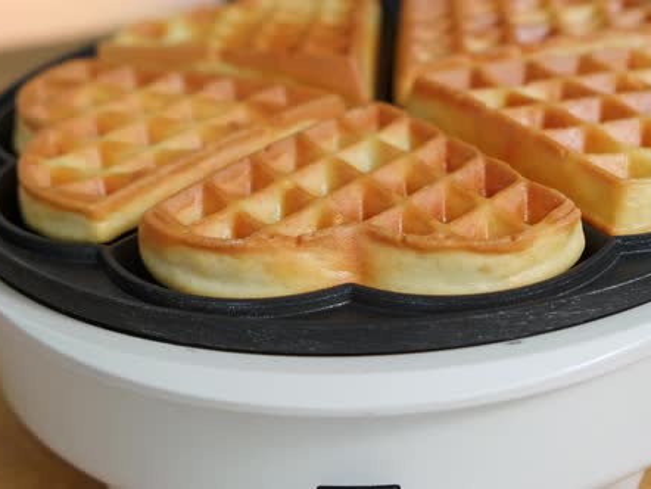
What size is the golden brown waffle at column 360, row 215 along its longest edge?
Approximately 0.088 metres
